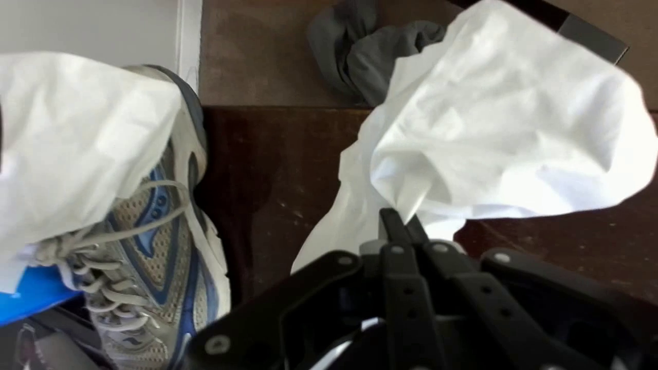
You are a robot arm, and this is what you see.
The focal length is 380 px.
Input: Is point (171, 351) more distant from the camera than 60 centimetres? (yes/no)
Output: No.
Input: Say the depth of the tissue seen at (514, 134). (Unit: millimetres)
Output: 157 millimetres.
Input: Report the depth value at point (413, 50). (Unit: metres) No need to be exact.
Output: 0.87 metres.
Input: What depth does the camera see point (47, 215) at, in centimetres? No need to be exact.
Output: 22 centimetres.
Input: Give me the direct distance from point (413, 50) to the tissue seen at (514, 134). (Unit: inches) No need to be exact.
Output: 31 inches.
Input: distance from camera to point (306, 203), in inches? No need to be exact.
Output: 11 inches.
